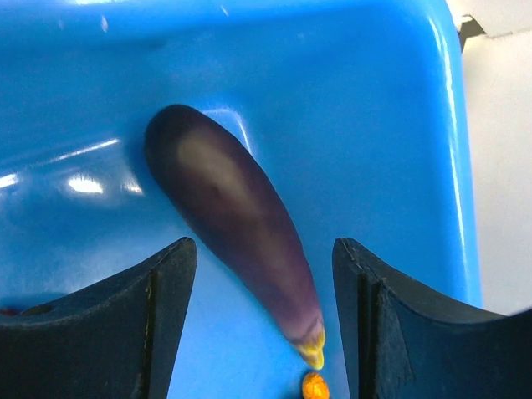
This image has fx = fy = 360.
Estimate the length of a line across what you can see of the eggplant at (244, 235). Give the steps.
Actual size ~ 4.4 cm
Endpoints: (217, 257), (283, 205)
Apparent size = sqrt((283 - 217)**2 + (257 - 205)**2) = 84 px
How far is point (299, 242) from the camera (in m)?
0.211
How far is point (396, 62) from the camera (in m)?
0.139
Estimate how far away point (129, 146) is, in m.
0.189
